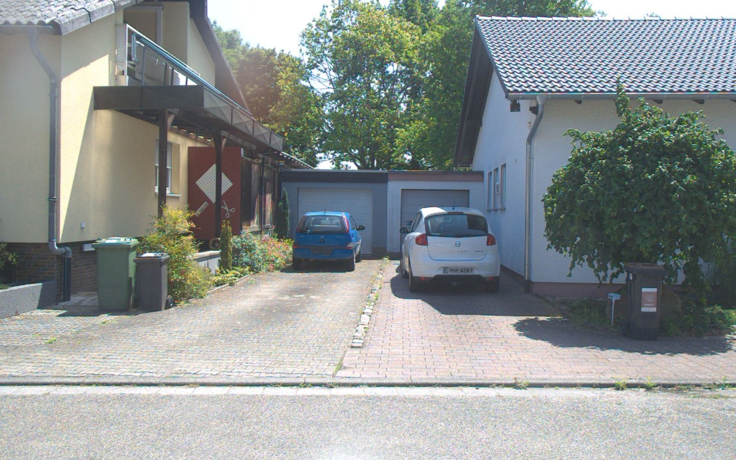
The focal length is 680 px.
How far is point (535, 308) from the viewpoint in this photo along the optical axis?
11.3 metres

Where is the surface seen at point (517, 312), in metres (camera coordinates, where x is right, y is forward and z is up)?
(2.35, 10.74, -1.24)

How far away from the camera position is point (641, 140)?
914 centimetres

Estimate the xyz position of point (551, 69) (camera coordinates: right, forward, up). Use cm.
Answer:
(362, 1343, 301)

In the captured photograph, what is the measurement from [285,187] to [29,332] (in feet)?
46.5

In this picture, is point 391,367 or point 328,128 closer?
point 391,367

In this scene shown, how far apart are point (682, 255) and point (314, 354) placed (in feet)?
20.7

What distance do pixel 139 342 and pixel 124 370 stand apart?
5.47 feet

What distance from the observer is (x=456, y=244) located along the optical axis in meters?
12.6

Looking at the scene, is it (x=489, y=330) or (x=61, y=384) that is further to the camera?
(x=489, y=330)

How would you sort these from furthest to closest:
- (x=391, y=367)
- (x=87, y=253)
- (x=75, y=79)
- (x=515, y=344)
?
1. (x=87, y=253)
2. (x=75, y=79)
3. (x=515, y=344)
4. (x=391, y=367)

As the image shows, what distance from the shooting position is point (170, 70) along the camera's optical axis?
49.9 feet

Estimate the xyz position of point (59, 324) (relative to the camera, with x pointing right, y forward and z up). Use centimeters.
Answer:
(-416, 926, -121)

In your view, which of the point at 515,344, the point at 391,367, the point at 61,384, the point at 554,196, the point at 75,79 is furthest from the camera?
the point at 75,79

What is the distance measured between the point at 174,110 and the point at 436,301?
5.66 meters

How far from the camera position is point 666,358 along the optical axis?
7640 mm

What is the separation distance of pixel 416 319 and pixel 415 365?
116 inches

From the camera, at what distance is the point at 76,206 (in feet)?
37.4

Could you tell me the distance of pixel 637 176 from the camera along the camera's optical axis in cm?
911

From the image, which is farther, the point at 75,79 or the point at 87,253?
the point at 87,253

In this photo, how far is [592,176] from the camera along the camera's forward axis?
30.5ft

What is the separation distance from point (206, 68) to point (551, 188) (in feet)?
38.1

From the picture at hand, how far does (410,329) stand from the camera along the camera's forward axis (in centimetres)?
931
